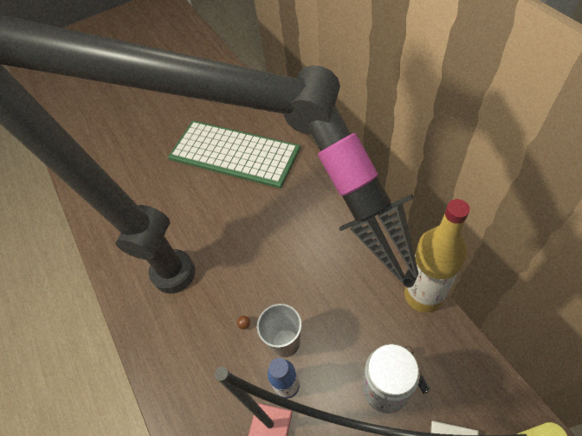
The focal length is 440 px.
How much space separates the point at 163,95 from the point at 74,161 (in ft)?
2.223

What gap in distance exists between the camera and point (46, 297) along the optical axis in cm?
170.5

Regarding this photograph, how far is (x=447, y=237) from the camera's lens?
0.635 m

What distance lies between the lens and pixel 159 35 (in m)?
1.392

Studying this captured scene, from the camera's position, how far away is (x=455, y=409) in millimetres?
732

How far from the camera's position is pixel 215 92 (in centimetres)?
56.7

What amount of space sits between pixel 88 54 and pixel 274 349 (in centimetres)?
51.1

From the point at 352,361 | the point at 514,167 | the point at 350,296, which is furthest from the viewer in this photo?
the point at 514,167

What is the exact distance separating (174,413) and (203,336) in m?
0.140

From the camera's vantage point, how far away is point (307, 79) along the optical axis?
61.5cm

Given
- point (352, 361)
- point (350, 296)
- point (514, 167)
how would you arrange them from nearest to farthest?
point (352, 361) < point (350, 296) < point (514, 167)

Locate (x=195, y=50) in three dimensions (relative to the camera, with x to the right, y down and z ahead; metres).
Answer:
(-0.287, -0.504, 1.332)

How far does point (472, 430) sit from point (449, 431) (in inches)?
1.41

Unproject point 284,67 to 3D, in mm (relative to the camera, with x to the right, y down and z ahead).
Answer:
(-26, -630, 1845)

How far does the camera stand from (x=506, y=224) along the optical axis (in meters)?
1.066

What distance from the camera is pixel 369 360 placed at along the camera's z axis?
656 millimetres

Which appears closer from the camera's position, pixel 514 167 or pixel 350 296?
pixel 350 296

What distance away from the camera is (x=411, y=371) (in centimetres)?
64.0

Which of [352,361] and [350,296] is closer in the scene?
[352,361]

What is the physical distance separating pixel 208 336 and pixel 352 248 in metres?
0.338

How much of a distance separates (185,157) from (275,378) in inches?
24.11

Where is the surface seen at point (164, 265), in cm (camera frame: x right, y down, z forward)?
(-23.8, 8.9, 83.9)
